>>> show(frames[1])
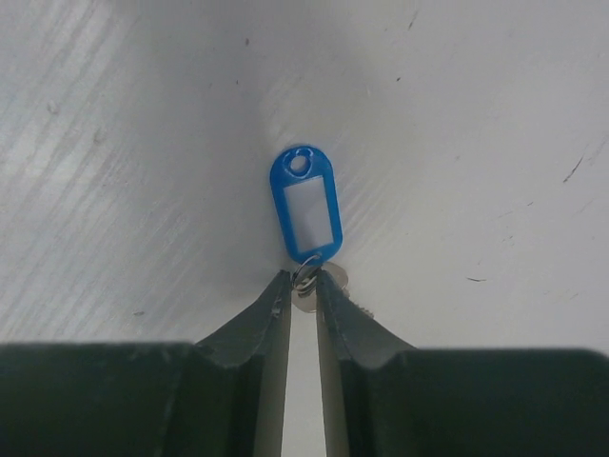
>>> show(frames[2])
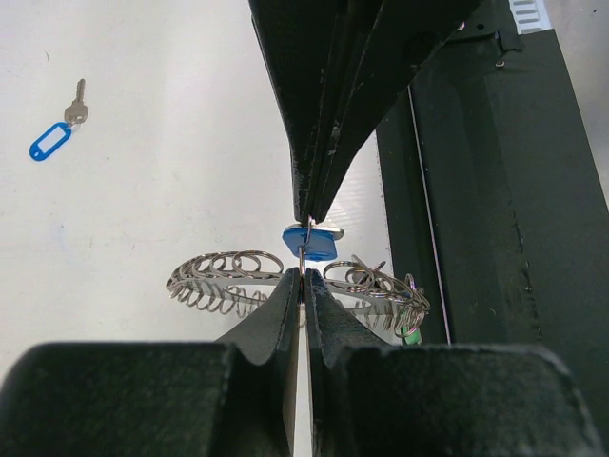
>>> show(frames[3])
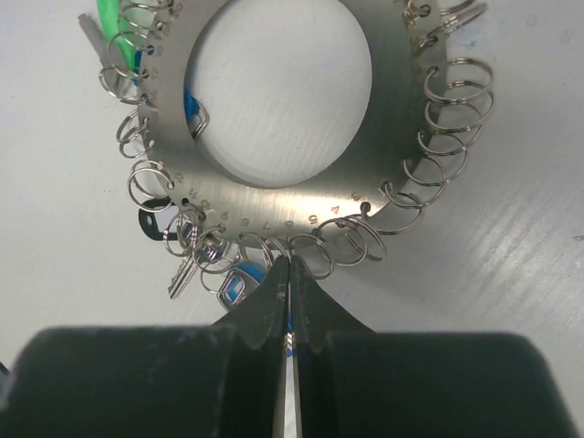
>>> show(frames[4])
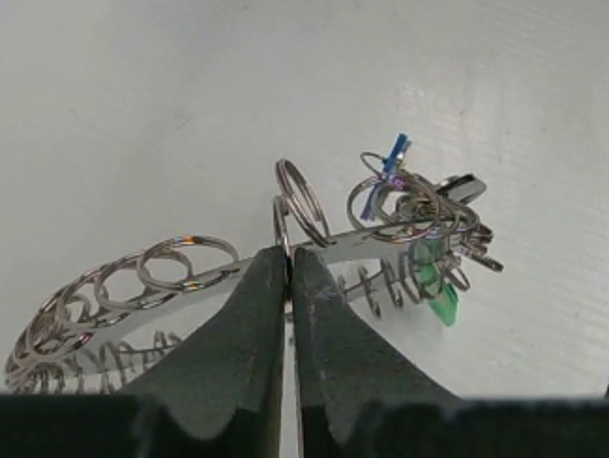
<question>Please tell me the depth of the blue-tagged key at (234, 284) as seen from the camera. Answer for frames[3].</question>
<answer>Measured from the camera, the blue-tagged key at (234, 284) is 16.7 centimeters away.</answer>
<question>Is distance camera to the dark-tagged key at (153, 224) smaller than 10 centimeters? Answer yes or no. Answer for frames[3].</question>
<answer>no</answer>
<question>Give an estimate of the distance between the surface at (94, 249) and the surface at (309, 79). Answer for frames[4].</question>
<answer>Between the surface at (94, 249) and the surface at (309, 79), the distance is 13.2 centimeters.</answer>
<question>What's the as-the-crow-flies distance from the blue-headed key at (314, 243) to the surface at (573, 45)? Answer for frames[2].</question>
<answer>A string stretched from the blue-headed key at (314, 243) to the surface at (573, 45) would measure 32.7 centimeters.</answer>
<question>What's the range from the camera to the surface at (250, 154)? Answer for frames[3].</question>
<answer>The range from the camera to the surface at (250, 154) is 16.2 centimeters.</answer>
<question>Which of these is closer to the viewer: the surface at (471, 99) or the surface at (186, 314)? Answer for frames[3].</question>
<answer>Looking at the surface at (471, 99) and the surface at (186, 314), the camera sits closer to the surface at (471, 99).</answer>
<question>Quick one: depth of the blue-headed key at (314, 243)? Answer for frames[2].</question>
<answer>The blue-headed key at (314, 243) lies at roughly 16.5 centimeters from the camera.</answer>
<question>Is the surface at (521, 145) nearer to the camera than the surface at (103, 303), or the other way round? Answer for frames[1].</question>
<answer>Weighing the surface at (103, 303) against the surface at (521, 145) for camera distance, the nearer is the surface at (103, 303).</answer>
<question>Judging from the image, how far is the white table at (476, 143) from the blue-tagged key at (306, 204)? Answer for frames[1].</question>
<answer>Taking depth into account, the white table at (476, 143) and the blue-tagged key at (306, 204) are 7.3 centimeters apart.</answer>
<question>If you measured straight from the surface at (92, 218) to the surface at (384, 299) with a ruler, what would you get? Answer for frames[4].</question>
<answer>As the crow flies, the surface at (92, 218) to the surface at (384, 299) is 14.4 centimeters.</answer>
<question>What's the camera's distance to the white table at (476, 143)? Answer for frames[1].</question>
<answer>Relative to the camera, the white table at (476, 143) sits at a depth of 14.8 centimeters.</answer>
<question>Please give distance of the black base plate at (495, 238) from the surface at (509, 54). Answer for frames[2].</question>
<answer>The straight-line distance between the black base plate at (495, 238) and the surface at (509, 54) is 17.0 centimeters.</answer>
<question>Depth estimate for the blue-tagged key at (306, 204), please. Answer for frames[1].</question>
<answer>The estimated depth of the blue-tagged key at (306, 204) from the camera is 13.7 centimeters.</answer>
